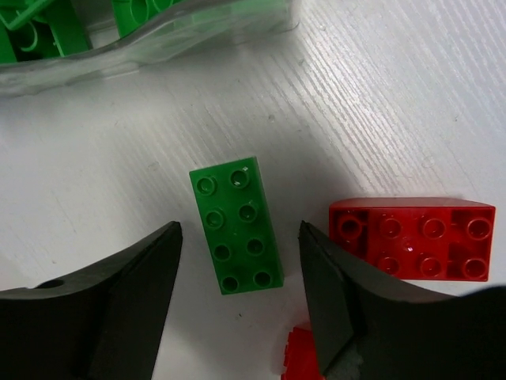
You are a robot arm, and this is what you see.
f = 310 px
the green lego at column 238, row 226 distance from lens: 0.140 m.
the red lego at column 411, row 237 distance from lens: 0.124 m.
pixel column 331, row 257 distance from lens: 0.101 m.
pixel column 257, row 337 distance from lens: 0.166 m.
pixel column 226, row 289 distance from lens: 0.143 m.
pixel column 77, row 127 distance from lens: 0.159 m.
